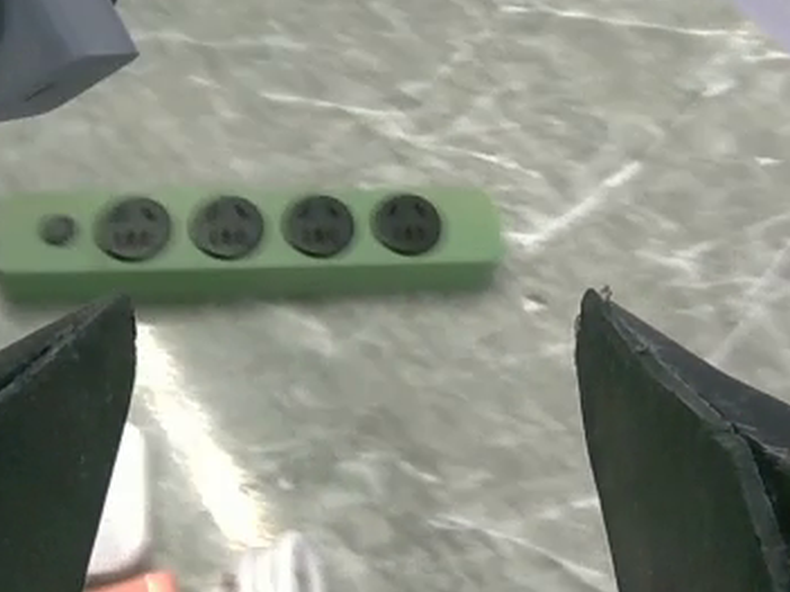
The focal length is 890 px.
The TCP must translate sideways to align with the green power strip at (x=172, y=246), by 10 cm to the left.
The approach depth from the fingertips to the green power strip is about 18 cm.
